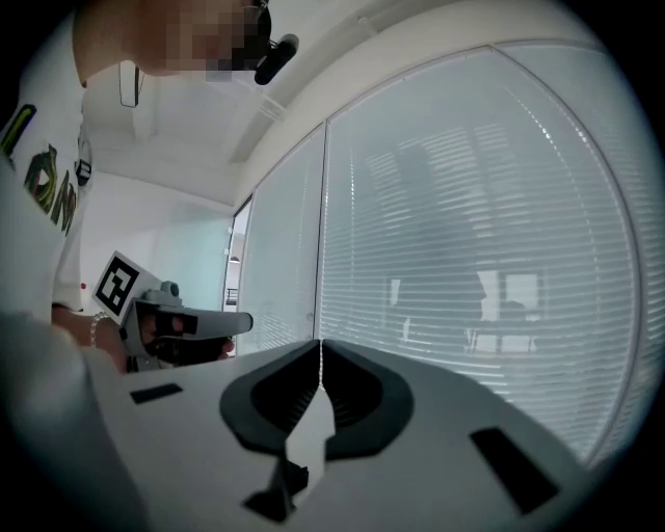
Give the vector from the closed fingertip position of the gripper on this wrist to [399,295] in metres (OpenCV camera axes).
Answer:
(0.211, 0.043, 0.345)

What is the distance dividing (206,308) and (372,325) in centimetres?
241.4

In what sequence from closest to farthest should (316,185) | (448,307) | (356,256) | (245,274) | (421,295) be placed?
1. (448,307)
2. (421,295)
3. (356,256)
4. (316,185)
5. (245,274)

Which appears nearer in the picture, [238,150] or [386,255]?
[386,255]

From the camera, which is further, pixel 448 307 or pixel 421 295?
pixel 421 295

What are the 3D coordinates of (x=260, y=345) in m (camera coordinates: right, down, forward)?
(-0.528, 0.595, 1.014)

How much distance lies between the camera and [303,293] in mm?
756

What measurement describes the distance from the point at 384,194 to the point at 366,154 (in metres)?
0.25

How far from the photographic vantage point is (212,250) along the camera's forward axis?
197.4cm

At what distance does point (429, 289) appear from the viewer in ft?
1.29

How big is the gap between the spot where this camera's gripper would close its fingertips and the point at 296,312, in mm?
719

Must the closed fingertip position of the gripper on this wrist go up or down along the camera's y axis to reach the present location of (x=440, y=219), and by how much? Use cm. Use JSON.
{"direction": "up", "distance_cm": 18.1}

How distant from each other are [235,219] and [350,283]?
2.35m

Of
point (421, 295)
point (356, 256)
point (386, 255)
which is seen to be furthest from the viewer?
point (356, 256)

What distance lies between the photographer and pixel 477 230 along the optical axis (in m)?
0.32

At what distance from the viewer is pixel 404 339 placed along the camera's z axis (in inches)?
16.53

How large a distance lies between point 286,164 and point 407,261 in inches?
47.88

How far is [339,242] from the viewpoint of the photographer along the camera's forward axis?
2.123ft

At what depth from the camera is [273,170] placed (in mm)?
1283

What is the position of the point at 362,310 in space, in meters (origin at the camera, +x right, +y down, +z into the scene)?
(0.104, 0.162, 0.534)

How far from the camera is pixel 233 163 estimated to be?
7.325 feet

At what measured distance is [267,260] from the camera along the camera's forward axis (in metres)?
1.07

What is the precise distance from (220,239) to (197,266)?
51.9cm

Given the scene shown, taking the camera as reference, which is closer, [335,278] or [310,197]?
[335,278]

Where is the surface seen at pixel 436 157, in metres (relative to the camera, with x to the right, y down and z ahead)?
(0.341, -0.350, 0.399)

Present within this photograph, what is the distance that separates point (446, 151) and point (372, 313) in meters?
0.59

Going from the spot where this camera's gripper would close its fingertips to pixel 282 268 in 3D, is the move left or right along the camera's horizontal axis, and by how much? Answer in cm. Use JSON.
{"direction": "left", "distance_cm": 29.7}
